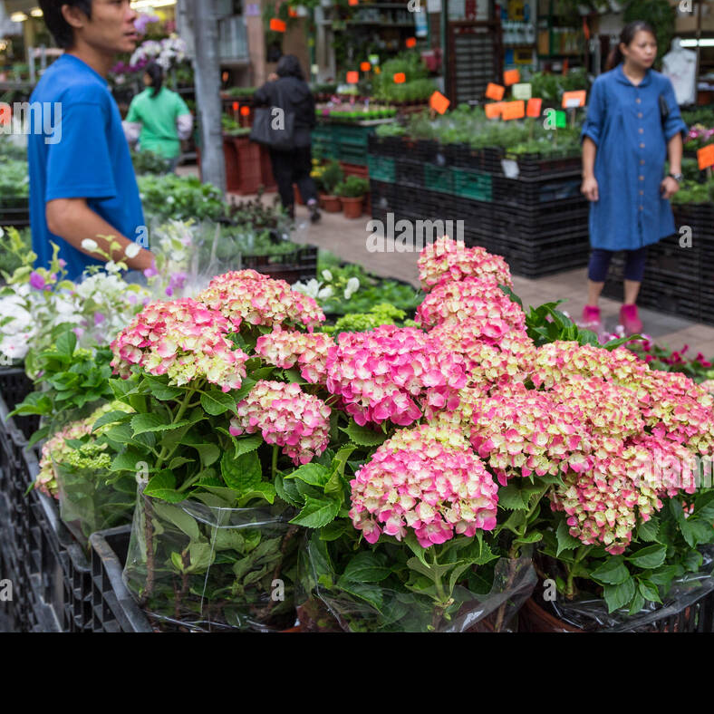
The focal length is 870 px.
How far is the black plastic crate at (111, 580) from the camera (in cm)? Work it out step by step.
Edges: (102, 530), (124, 632)
True size ~ 16.5 cm
Apparent size = sqrt((124 - 102)**2 + (632 - 530)**2) = 104 px
Distance = focal length * true size / apparent size = 870 * 16.5 / 104 = 138.0 cm
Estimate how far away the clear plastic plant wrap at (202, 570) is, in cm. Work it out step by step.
Edges: (123, 565), (297, 565)
True size ~ 25.1 cm
Apparent size = 297 - 123 = 174 px
Distance = focal length * true size / apparent size = 870 * 25.1 / 174 = 125.5 cm
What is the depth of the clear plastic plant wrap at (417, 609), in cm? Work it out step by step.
Edges: (299, 574), (537, 581)
True size ~ 31.2 cm
Apparent size = sqrt((537 - 299)**2 + (581 - 574)**2) = 238 px
Distance = focal length * true size / apparent size = 870 * 31.2 / 238 = 114.1 cm
